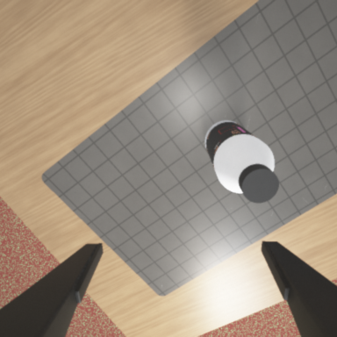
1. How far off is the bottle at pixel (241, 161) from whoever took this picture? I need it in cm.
About 21.3 centimeters from the camera.
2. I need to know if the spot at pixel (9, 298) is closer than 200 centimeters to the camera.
yep
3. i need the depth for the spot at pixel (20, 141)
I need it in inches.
Roughly 14.3 inches.
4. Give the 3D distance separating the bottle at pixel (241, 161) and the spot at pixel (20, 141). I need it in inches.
I get 12.3 inches.
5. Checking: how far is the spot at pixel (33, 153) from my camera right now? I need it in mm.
Roughly 367 millimeters.
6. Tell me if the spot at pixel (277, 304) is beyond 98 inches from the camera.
nope
